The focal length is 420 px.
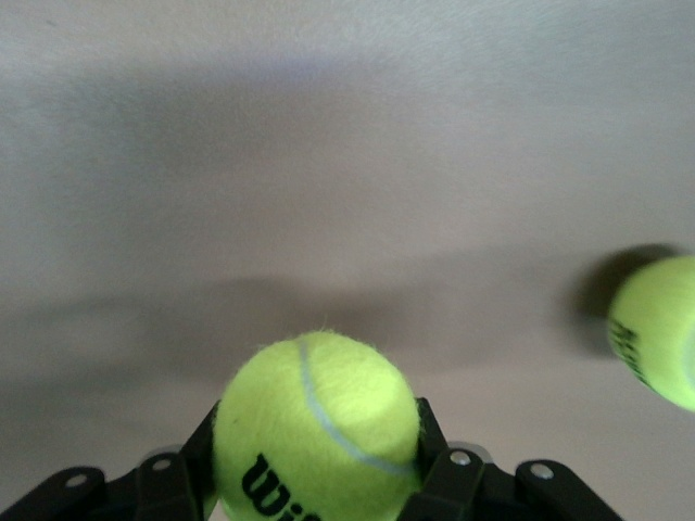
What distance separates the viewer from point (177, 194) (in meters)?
0.179

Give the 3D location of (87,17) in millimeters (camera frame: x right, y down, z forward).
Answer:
(-95, -88, 150)

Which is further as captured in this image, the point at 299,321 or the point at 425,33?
the point at 299,321

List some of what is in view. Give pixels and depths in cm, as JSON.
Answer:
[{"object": "ball", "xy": [314, 417], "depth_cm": 10.9}]

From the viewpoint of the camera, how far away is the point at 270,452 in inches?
4.23

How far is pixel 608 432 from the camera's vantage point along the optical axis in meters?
0.253

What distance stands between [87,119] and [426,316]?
171mm

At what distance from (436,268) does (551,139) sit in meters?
0.075

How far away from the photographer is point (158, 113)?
6.49 inches

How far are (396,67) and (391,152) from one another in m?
0.033

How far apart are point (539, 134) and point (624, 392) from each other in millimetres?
165

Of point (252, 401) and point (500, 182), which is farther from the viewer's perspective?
point (500, 182)

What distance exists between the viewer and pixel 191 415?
0.752 ft

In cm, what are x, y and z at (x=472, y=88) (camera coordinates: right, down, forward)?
(4.9, -7.0, 16.8)

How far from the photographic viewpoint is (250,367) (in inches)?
4.93

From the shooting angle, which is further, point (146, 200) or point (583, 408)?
point (583, 408)

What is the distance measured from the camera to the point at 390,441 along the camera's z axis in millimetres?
113

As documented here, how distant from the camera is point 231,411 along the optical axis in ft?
0.387
